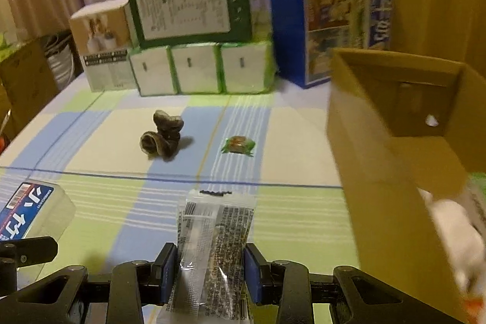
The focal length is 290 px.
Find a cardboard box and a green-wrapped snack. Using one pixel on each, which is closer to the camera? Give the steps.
Cardboard box: at (411, 122), depth ≈ 34.1 cm
Green-wrapped snack: at (243, 145), depth ≈ 37.8 cm
Comparison: 34.1 < 37.8
Closer to the camera: cardboard box
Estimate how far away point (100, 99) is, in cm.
56.6
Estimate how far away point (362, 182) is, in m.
0.235
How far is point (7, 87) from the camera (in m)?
0.961
